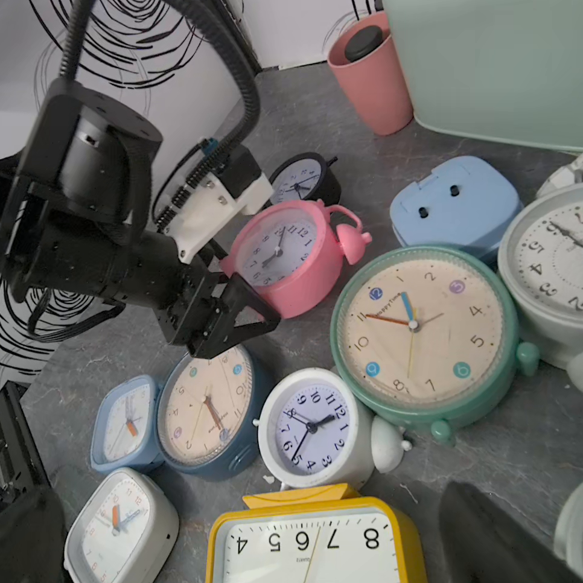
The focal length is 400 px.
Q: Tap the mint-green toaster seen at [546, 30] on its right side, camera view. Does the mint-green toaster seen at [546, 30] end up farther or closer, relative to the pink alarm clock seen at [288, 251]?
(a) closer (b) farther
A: a
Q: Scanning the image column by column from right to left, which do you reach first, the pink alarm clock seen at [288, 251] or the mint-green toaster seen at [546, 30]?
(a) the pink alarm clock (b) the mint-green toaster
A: b
